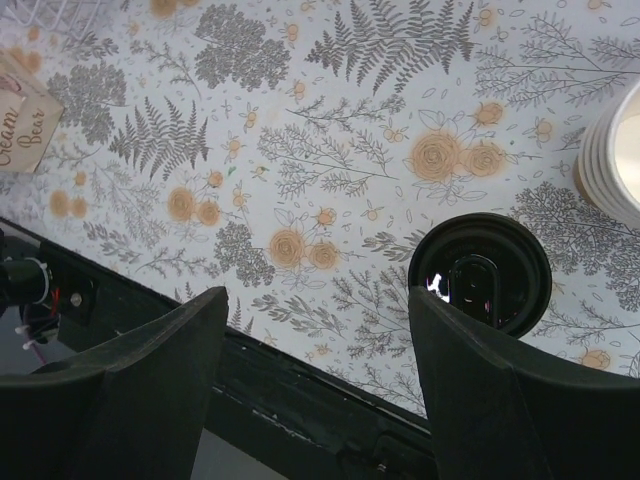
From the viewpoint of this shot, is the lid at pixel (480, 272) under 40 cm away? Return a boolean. true
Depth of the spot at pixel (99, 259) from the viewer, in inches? 20.4 in
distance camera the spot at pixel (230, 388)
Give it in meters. 0.453 m
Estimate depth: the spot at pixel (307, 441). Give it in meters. 0.417 m
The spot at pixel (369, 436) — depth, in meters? 0.392 m
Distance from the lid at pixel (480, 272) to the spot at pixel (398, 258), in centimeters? 12.7 cm
